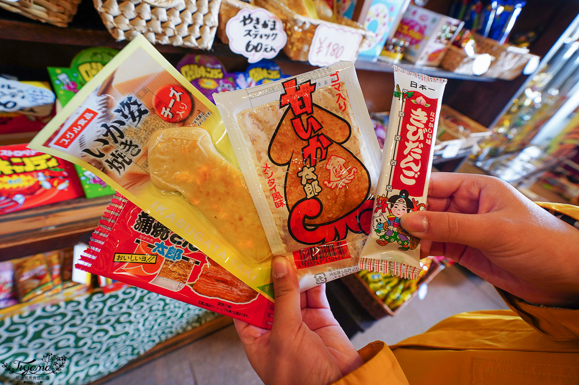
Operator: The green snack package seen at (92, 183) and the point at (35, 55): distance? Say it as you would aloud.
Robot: Twenty centimetres.
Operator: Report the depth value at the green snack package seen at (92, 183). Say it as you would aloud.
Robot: Forty-six centimetres.
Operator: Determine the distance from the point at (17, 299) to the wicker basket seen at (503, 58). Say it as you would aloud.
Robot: One hundred twelve centimetres.
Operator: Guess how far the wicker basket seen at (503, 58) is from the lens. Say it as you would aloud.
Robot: Seventy-one centimetres.
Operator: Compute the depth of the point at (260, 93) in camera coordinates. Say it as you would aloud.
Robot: Thirty-nine centimetres.
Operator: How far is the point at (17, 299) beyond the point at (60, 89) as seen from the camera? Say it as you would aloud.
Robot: Nine centimetres.
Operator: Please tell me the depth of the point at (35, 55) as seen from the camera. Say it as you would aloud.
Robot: Forty-three centimetres.
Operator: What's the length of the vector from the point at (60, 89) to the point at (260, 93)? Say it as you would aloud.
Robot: Twenty-eight centimetres.
